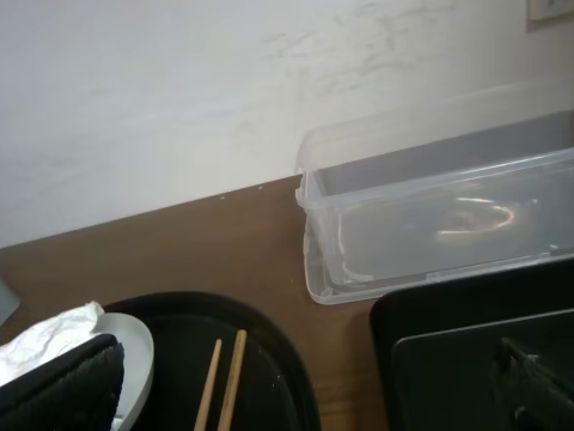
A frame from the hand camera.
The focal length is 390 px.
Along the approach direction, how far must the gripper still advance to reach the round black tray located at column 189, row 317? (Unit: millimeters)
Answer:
approximately 230 millimeters
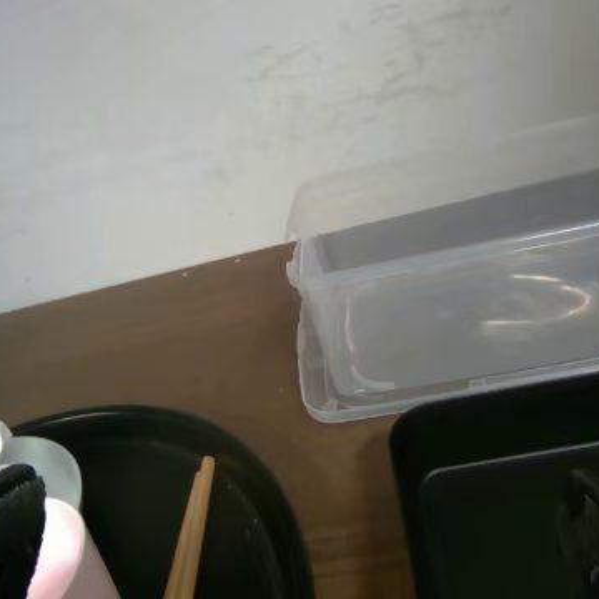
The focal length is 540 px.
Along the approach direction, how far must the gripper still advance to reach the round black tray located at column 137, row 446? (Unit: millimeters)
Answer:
approximately 226 millimeters
